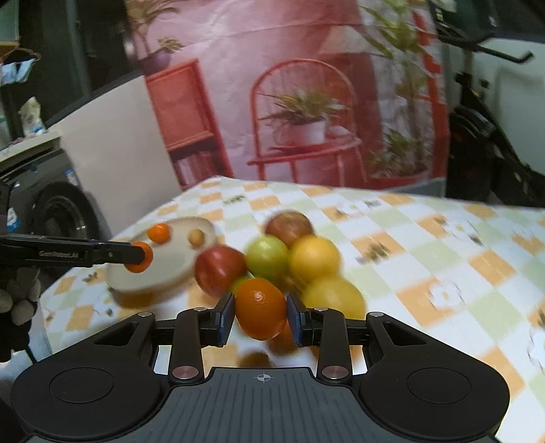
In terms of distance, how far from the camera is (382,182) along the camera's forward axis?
1.05m

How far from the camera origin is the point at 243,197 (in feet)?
1.82

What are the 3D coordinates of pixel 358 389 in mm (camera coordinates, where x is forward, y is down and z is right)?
(51, 37, 24)

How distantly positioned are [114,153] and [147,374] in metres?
1.40

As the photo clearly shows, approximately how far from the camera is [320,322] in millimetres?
96

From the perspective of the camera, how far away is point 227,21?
0.66 m

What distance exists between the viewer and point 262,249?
10.47 inches

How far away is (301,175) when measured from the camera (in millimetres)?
1000

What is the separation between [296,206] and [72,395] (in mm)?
449

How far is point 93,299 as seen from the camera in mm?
350

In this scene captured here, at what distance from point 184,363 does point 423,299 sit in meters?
0.25

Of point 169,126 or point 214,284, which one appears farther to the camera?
point 169,126

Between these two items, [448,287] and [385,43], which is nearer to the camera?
[448,287]

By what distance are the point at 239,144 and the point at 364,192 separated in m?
0.60

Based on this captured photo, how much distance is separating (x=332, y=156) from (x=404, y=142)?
1.214ft

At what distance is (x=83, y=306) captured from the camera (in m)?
0.34

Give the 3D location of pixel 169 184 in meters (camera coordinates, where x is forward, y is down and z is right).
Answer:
(1.269, -0.283, -0.492)

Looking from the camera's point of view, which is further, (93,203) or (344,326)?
(93,203)

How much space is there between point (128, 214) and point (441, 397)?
1.52m

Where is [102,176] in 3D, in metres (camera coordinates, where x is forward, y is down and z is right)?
(1.172, -0.341, -0.883)

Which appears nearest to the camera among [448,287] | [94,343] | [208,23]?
[94,343]

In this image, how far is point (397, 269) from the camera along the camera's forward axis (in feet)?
0.88

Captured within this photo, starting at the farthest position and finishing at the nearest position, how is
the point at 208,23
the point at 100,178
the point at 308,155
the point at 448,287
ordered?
1. the point at 100,178
2. the point at 308,155
3. the point at 208,23
4. the point at 448,287
